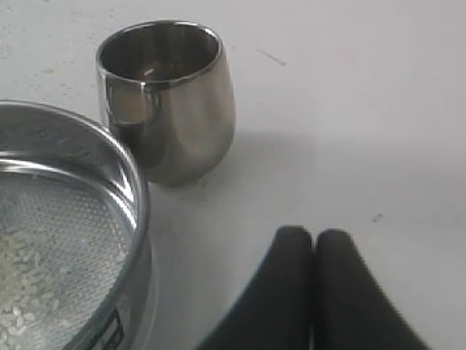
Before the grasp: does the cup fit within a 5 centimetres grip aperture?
no

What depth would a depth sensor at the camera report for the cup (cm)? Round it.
34 centimetres

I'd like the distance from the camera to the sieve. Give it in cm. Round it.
38 centimetres

